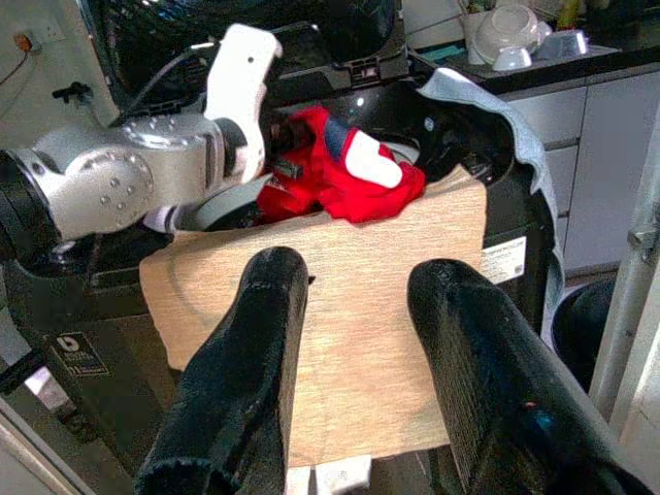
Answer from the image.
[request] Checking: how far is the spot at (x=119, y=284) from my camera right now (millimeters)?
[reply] 413mm
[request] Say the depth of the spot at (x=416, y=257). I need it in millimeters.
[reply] 383mm
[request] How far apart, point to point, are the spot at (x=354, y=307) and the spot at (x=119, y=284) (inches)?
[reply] 9.1in
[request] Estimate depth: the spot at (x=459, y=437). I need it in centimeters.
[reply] 7.4cm
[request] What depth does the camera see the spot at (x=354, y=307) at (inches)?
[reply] 15.7in
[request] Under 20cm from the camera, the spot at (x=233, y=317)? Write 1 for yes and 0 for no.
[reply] 1
